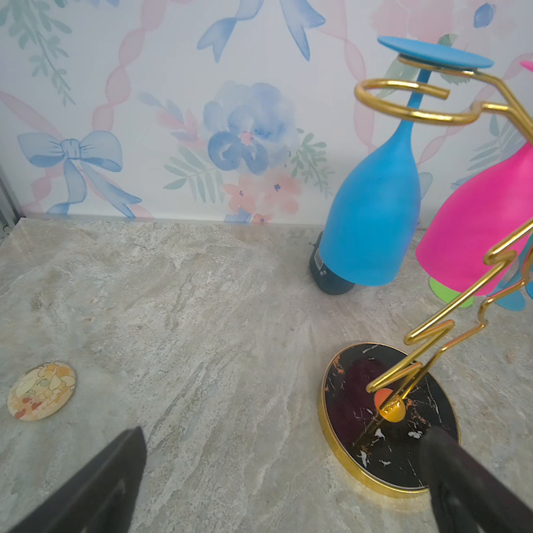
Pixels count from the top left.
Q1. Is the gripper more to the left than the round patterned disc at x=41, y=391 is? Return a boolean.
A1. False

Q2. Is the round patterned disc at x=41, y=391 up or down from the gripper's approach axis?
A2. Down.

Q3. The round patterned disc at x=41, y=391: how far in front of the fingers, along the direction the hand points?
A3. 16.3 cm.

